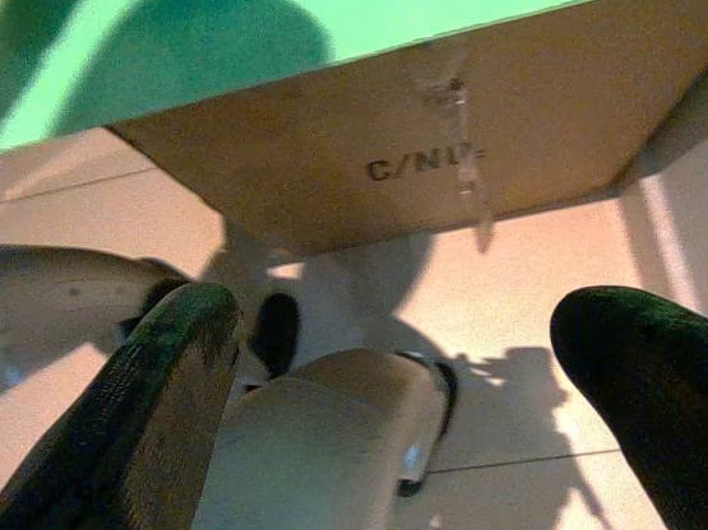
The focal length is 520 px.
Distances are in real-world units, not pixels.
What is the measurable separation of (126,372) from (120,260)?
38.8 cm

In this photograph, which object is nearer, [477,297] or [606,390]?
[606,390]

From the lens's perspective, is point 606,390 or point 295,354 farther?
point 295,354

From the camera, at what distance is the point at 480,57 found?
1.134 ft

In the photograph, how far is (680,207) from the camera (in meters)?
0.587

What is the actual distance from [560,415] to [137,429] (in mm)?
672

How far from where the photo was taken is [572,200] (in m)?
0.692

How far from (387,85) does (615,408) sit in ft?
1.026

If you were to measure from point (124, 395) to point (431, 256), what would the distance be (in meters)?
0.673

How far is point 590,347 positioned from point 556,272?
2.071 ft

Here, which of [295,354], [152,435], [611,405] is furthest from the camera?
[295,354]

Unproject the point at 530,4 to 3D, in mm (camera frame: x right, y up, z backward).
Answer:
(91, 134, -267)

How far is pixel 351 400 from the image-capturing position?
21.1 centimetres

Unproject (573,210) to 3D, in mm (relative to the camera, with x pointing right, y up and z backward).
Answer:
(295, 73, -689)

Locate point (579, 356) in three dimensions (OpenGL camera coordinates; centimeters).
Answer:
(4.2, -1.7, -9.4)

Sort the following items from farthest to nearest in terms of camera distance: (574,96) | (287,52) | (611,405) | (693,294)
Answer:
(693,294) → (574,96) → (287,52) → (611,405)

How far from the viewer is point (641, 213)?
2.176ft

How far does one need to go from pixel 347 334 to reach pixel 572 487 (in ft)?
1.133

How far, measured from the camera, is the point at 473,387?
676 mm

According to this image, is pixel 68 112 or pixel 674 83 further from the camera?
pixel 674 83

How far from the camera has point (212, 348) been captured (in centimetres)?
8.6

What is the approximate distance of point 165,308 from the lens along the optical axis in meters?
0.084

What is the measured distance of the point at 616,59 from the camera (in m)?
0.389
